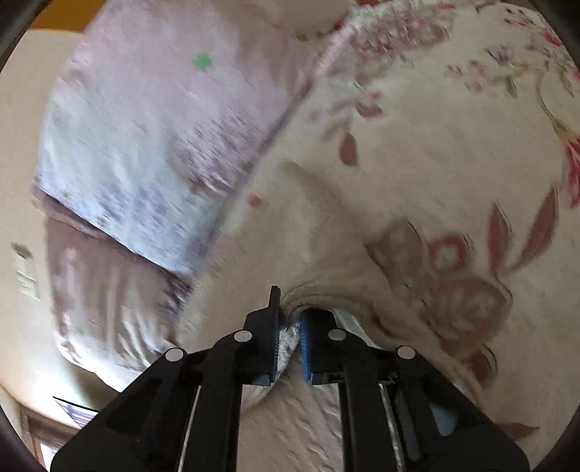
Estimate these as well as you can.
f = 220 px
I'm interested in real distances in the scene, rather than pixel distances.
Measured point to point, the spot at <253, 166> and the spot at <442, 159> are 23.5 cm apart.
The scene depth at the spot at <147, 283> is 33.4 cm.
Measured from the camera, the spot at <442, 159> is 9.6 cm away.
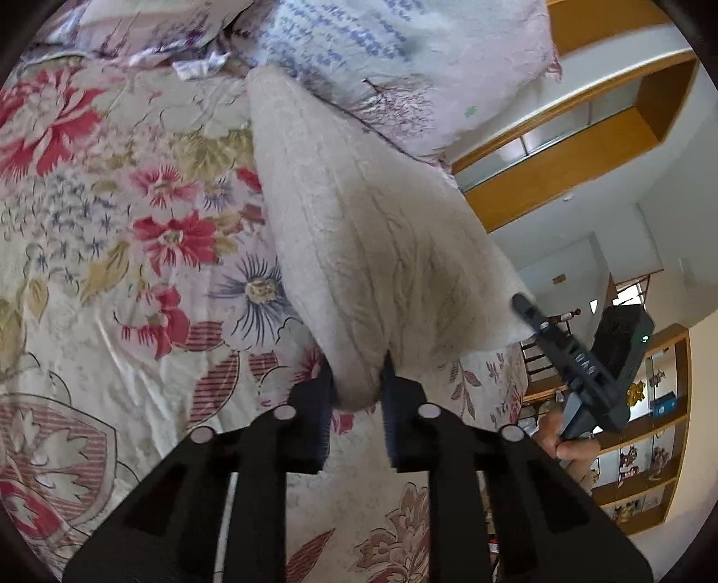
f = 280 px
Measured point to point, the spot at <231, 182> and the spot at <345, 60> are 19.8 cm apart.
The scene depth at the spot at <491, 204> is 151.3 cm.
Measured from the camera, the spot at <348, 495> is 11.3 cm away.
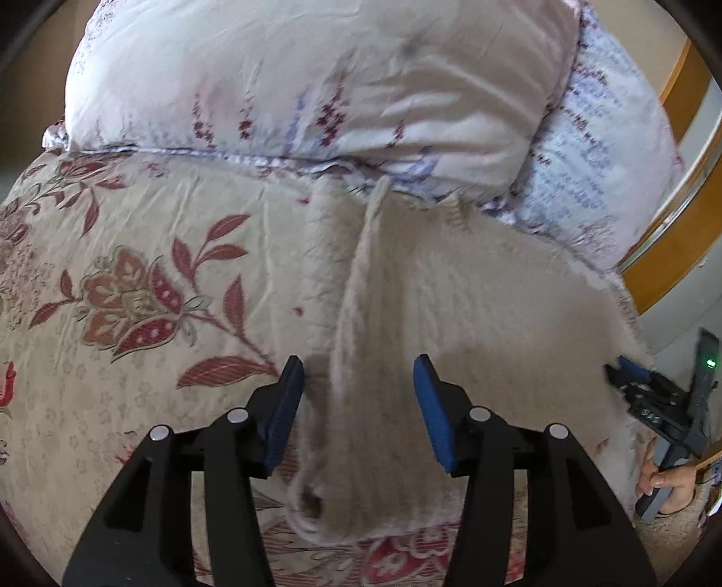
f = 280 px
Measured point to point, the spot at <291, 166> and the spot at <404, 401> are 20.9 cm apart.
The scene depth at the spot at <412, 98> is 17.3 cm.
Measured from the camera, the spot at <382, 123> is 18.7 cm away.
